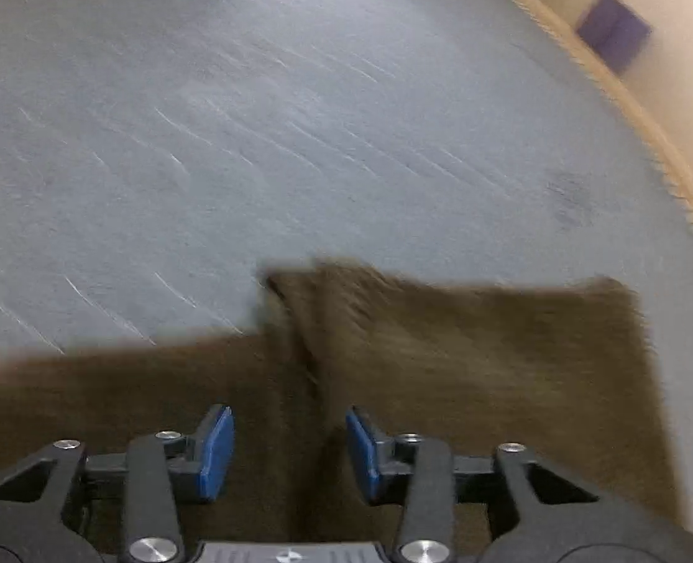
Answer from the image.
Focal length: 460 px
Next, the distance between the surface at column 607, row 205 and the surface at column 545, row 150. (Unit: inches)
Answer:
4.4 in or so.
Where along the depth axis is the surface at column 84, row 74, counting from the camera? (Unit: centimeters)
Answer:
27.7 cm from the camera.
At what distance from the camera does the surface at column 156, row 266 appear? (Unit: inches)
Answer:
Looks like 8.9 in.
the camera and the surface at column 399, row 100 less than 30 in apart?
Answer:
Yes.
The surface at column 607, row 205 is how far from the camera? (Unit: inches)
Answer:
Depth: 21.0 in.
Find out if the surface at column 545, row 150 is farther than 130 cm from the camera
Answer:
No.
